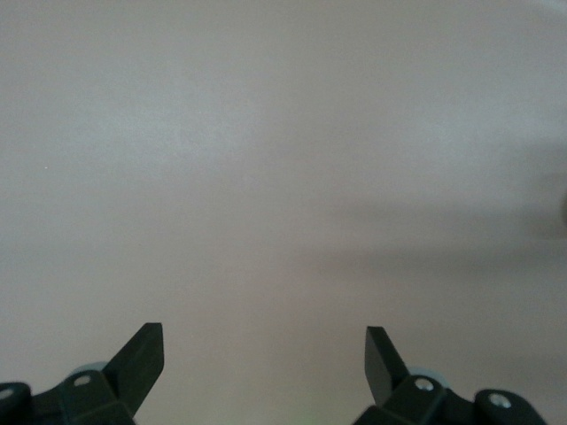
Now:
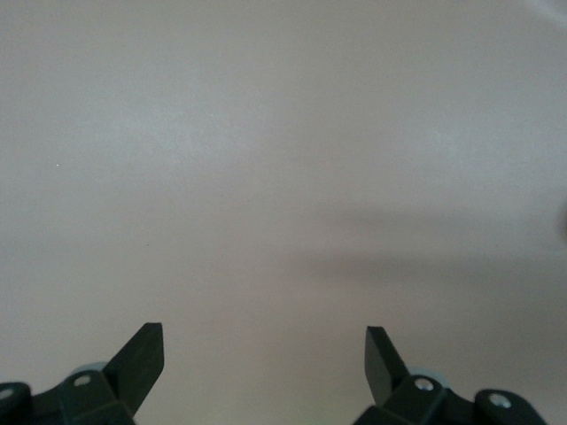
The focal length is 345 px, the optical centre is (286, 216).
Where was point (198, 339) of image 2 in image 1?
[193, 338]
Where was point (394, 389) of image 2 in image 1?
on the gripper
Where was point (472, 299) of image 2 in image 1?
[467, 290]
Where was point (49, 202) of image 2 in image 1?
[39, 205]
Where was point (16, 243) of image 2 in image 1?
[7, 247]
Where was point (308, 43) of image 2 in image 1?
[294, 36]
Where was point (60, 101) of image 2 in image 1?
[46, 103]
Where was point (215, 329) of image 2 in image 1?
[210, 328]
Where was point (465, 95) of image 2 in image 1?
[455, 84]
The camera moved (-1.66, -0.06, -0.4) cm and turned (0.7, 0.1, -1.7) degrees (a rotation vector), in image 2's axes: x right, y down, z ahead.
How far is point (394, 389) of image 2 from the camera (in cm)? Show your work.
In image 1: it moves with the camera, so can't triangulate
Depth by eye ≈ 11.5 cm
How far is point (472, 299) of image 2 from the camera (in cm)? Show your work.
In image 1: (467, 290)
Lens distortion: small
With the camera's turn undone = (467, 290) rotated by (-0.7, -0.1, 1.7) degrees = (464, 300)
Disparity in x = 464 − 472 = -8 px, too small to triangulate
Depth by eye ≈ 63.5 cm
